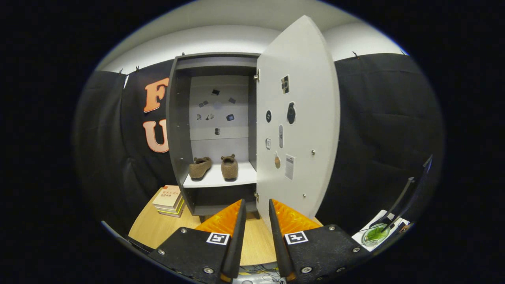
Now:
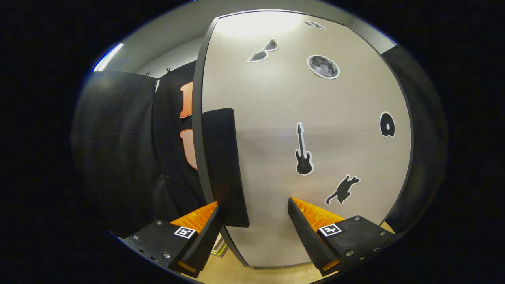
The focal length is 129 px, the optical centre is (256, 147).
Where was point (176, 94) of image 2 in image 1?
[141, 91]
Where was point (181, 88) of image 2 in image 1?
[146, 87]
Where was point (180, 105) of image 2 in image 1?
[144, 101]
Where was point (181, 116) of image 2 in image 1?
[145, 110]
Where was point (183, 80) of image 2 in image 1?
[147, 79]
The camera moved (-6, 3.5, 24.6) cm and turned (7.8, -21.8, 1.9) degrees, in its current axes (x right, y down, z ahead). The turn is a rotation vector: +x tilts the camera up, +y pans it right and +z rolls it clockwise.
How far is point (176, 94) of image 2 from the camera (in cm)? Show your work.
Same point in image 1: (141, 91)
Lens distortion: too large to triangulate
Depth ≈ 69.0 cm
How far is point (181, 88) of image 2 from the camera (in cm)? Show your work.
Same point in image 1: (146, 87)
Lens distortion: too large to triangulate
Depth ≈ 68.1 cm
